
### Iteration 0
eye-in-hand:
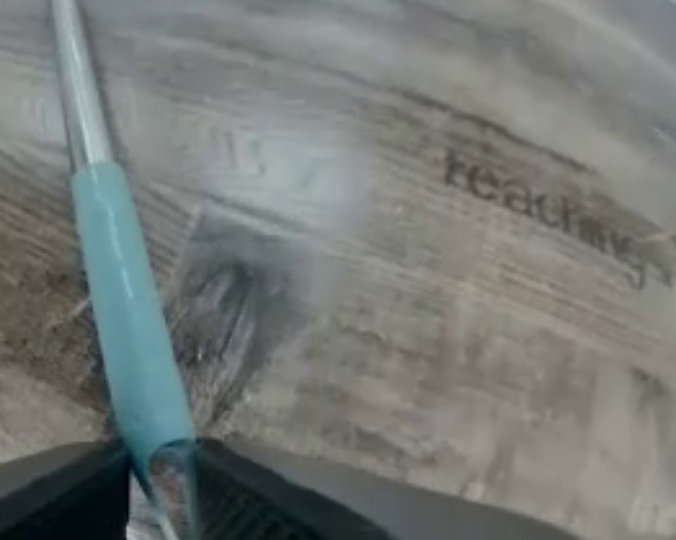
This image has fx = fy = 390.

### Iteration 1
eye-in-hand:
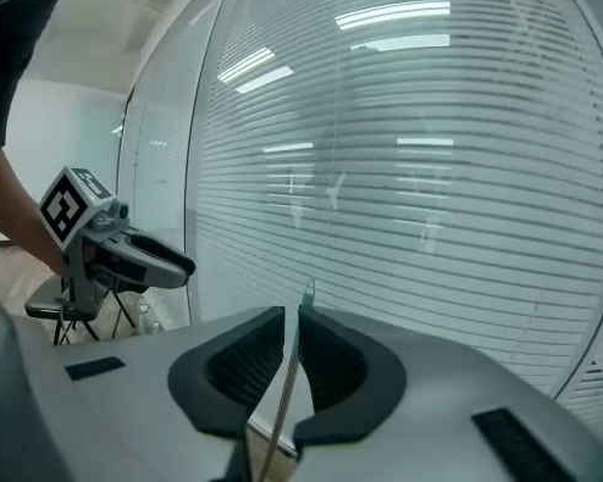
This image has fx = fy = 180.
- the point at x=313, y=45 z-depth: 10.9 in
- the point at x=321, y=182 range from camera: 13.2 in
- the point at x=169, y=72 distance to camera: 27.4 in
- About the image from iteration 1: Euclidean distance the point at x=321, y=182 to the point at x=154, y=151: 42.9 in
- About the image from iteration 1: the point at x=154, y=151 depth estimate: 32.1 in
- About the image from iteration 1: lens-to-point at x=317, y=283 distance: 14.8 in
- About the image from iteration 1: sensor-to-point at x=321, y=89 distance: 11.6 in
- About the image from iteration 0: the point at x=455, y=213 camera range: 8.4 in
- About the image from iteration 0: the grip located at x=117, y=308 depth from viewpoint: 4.8 in
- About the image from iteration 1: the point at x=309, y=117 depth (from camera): 12.7 in
